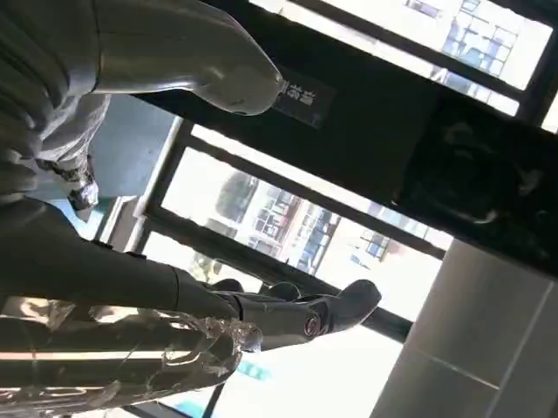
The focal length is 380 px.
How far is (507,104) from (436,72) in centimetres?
39.3

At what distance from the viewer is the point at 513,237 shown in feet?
1.332

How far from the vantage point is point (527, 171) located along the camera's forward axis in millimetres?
399

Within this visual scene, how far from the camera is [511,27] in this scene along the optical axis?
1.901m

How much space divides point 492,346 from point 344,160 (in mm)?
1749

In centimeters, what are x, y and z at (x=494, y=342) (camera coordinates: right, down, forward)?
(101.0, 62.7, 173.4)

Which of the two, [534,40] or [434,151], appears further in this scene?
[534,40]

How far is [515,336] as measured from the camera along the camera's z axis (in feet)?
5.637

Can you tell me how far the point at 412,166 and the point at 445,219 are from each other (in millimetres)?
69

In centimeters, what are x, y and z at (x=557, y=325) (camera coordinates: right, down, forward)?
(128.0, 53.5, 169.4)

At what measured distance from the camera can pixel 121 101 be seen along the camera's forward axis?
594 mm

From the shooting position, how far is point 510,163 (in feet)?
1.317

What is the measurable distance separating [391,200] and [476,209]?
9.2 cm

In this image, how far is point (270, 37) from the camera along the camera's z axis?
16.56 inches

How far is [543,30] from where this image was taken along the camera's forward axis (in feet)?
6.107

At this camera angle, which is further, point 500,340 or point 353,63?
point 500,340

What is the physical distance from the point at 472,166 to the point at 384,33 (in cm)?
190.3

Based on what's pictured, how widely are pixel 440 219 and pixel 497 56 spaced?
1946 millimetres

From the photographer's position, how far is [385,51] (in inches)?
80.68

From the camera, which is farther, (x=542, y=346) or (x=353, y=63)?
(x=542, y=346)

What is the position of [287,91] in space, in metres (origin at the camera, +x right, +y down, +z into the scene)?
(0.009, -0.132, 0.423)
